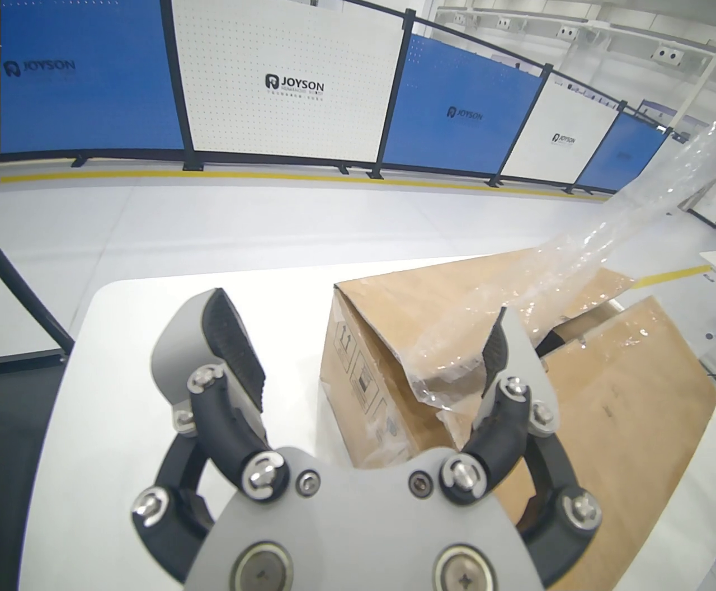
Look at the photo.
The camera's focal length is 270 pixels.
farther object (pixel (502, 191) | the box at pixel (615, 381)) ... pixel (502, 191)
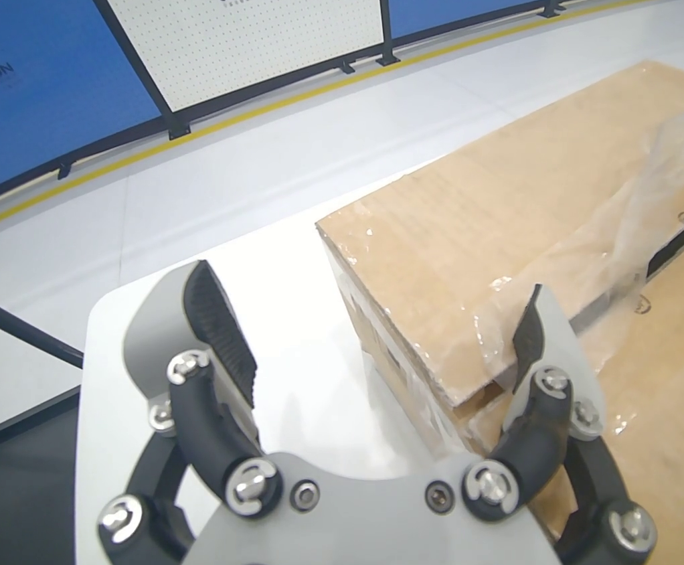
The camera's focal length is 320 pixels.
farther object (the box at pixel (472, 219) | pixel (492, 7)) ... pixel (492, 7)
